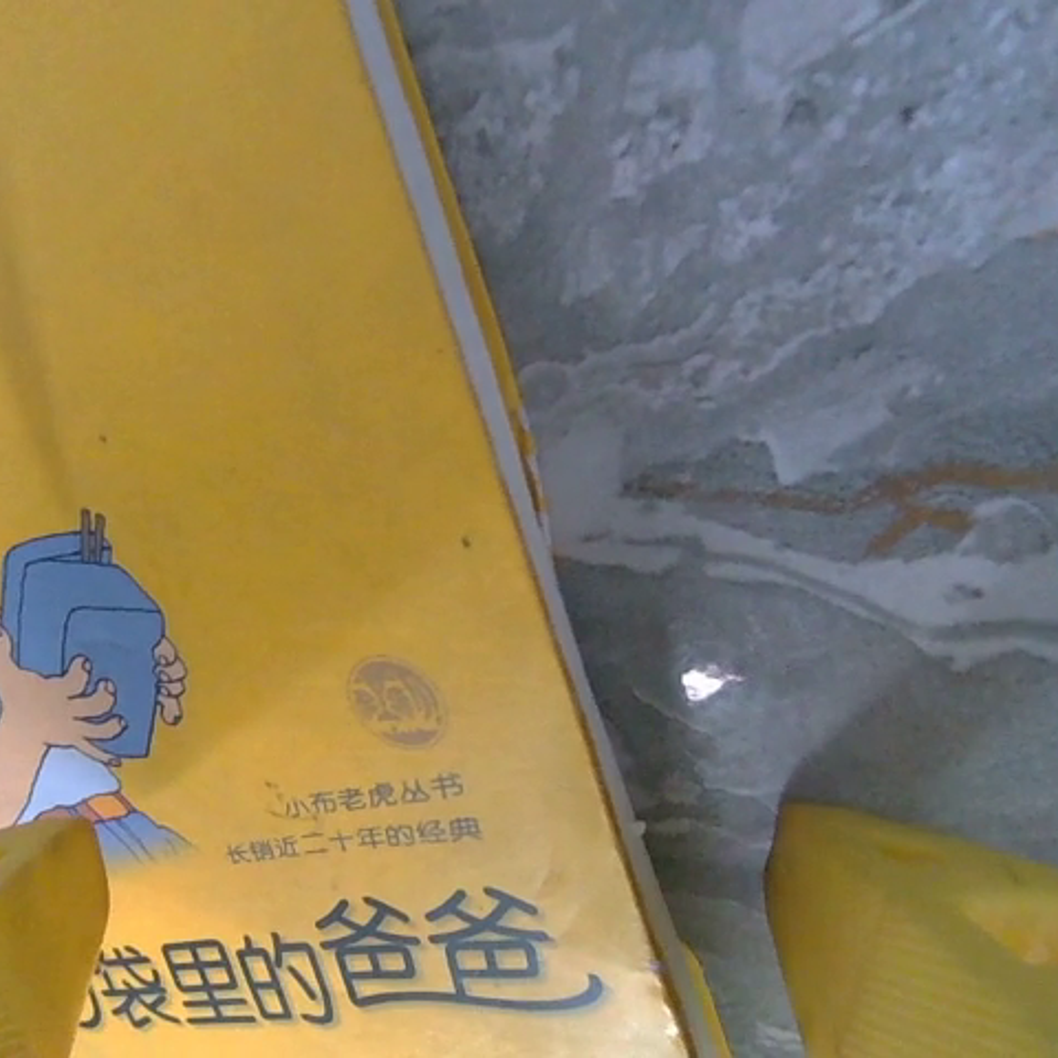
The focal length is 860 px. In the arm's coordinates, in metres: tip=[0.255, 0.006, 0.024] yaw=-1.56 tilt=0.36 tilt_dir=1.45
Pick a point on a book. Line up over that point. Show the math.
Book: pixel (157, 331)
Where the gripper would land: (434, 855)
Gap right in the image ≈ -0.020 m
Gap up in the image ≈ 0.056 m
Image right, in the arm's axes = (cos(yaw), sin(yaw)) = (cos(-1.56), sin(-1.56)) = (0.011, -1.000)
Image up, in the arm's axes = (-sin(yaw), cos(yaw)) = (1.000, 0.011)
Move = gap right × image right + gap up × image up = -0.020 × (0.011, -1.000) + 0.056 × (1.000, 0.011) = (0.056, 0.021) m
Target = tip + move = (0.255, 0.006) + (0.056, 0.021) = (0.311, 0.027) m
Length of the move = √(0.056² + 0.021²) = 0.060 m
Lined up already (within 0.02 m)? 0.060 ≥ 0.02, so no
